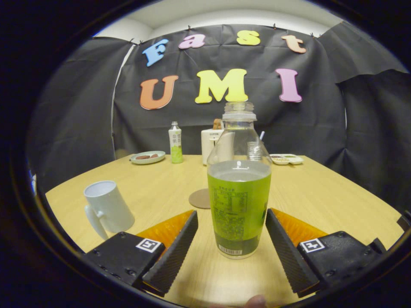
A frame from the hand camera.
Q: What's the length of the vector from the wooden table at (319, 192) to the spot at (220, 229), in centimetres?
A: 31.9 cm
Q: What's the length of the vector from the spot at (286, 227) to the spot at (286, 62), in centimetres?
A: 107.8 cm
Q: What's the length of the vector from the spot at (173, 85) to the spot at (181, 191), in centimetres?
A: 84.8 cm
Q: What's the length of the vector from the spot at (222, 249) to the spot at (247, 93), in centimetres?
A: 87.4 cm
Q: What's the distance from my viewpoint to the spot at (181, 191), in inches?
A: 14.3 in
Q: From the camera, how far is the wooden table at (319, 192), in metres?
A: 0.259 m
